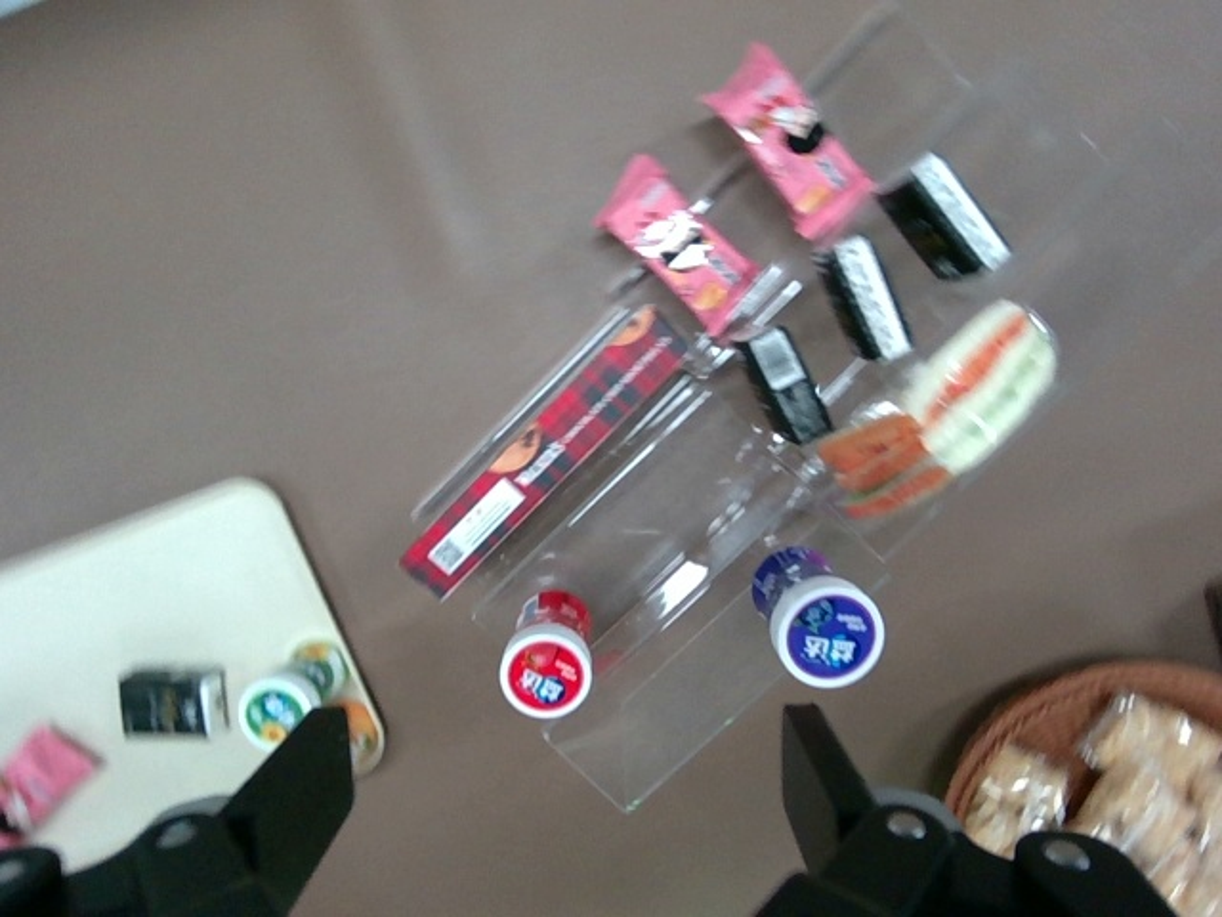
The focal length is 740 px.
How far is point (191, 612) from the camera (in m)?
0.605
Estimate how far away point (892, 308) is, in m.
0.438
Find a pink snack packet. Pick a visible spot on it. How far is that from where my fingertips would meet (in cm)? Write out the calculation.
Where the fingertips would meet: at (573, 712), depth ≈ 15.5 cm
Pink snack packet: at (760, 104), depth ≈ 48.8 cm
Forward = object depth - fingertip depth = 48.8 - 15.5 = 33.3 cm
Right of the fingertips ≈ 10.4 cm
Down from the fingertips ≈ -29.1 cm
Total distance = sqrt(forward^2 + right^2 + down^2) = sqrt(33.3^2 + 10.4^2 + (-29.1)^2) = 45.4 cm
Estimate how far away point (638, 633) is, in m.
0.609
